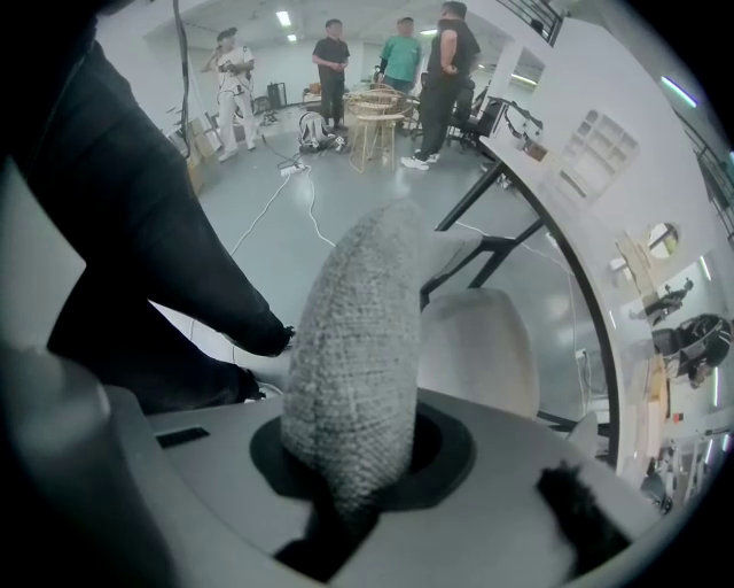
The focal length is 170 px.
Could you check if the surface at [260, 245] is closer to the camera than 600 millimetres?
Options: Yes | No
No
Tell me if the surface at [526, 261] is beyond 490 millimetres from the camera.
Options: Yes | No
Yes
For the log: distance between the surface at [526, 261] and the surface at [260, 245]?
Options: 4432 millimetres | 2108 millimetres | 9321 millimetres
2108 millimetres
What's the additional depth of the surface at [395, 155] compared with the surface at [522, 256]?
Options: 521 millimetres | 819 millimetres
521 millimetres
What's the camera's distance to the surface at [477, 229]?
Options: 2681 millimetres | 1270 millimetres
1270 millimetres
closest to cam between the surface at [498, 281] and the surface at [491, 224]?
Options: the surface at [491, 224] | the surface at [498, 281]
the surface at [498, 281]
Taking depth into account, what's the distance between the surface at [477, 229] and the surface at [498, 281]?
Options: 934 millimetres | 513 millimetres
513 millimetres
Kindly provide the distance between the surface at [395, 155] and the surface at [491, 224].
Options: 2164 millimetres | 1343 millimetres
1343 millimetres
